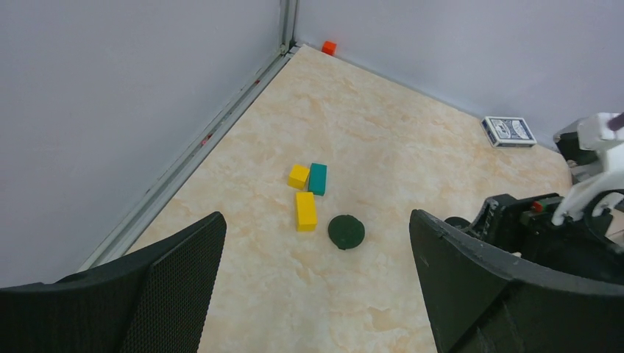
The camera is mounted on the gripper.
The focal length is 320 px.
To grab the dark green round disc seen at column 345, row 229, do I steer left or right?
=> Should be right.
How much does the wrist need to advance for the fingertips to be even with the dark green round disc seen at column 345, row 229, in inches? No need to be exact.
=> Around 6 in to go.
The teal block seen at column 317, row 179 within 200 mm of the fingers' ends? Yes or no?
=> no
